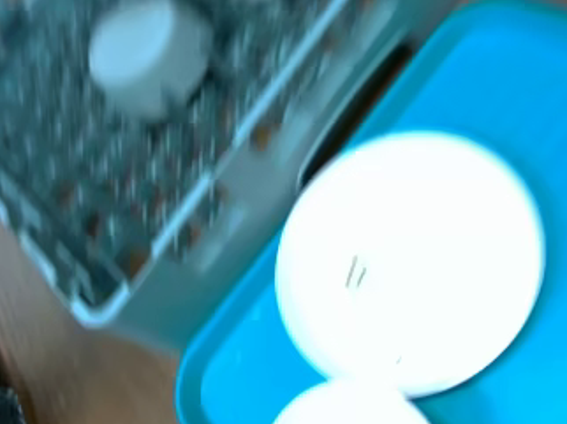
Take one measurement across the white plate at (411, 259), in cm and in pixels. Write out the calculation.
Real span ~ 18.5 cm
Edges: (282, 232), (540, 289)
Span in the image = sqrt((540 - 282)**2 + (289 - 232)**2) = 264 px
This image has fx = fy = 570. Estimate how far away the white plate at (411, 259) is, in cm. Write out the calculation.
Distance from the camera = focal length * real span / span in the image = 570 * 18.5 / 264 = 39.9 cm
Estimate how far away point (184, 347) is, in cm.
45.1
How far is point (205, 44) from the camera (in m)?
0.50
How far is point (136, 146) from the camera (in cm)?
54.3
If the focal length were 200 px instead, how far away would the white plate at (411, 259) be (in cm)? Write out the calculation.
Distance from the camera = focal length * real span / span in the image = 200 * 18.5 / 264 = 14.0 cm
